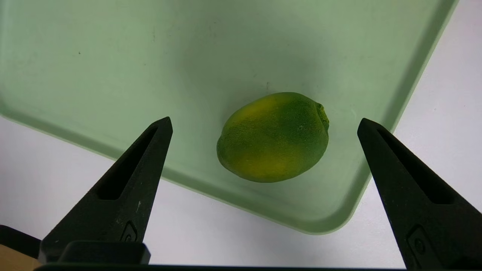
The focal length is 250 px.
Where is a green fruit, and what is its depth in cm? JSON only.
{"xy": [273, 138], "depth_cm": 16.2}
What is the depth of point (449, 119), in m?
0.202
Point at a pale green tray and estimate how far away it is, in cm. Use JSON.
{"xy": [114, 64], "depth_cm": 23.1}
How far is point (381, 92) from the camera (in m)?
0.204
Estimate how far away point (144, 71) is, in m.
0.229
